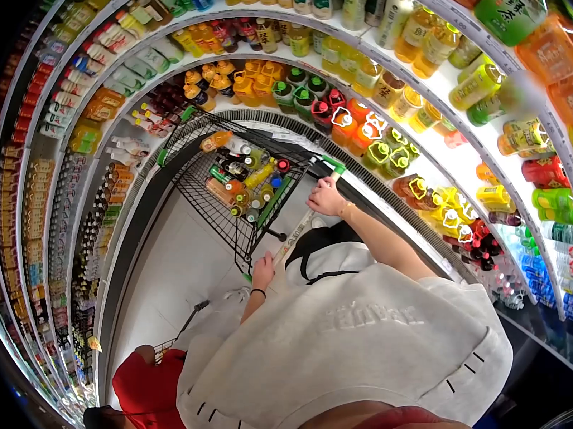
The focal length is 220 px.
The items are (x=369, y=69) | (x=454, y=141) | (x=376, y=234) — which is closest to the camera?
(x=376, y=234)

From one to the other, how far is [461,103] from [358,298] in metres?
0.527

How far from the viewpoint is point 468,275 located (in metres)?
1.016

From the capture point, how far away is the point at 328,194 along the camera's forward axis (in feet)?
2.166

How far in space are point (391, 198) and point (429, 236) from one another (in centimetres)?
33.1

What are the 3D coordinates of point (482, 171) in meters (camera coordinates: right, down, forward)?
(0.777, -0.174, 0.607)

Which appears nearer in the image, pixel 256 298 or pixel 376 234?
pixel 376 234

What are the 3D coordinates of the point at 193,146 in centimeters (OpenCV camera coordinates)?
(-64.6, -46.2, 138.0)

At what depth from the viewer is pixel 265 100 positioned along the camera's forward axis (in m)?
1.129

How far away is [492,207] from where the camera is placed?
0.585m

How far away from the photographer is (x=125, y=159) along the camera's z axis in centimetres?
118.7

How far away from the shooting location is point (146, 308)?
6.525 ft

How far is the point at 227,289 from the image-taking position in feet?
5.897

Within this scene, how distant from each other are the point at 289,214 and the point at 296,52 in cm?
112.5

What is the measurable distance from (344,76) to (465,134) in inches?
19.44

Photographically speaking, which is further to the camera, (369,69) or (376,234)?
(369,69)

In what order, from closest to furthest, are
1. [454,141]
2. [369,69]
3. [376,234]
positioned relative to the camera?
[376,234] < [369,69] < [454,141]

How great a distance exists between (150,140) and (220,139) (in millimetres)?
722

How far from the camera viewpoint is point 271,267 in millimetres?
738

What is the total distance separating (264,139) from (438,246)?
1.143 meters

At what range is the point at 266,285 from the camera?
0.710m

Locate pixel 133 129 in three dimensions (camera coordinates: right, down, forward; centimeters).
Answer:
(-123.5, -66.6, 134.1)
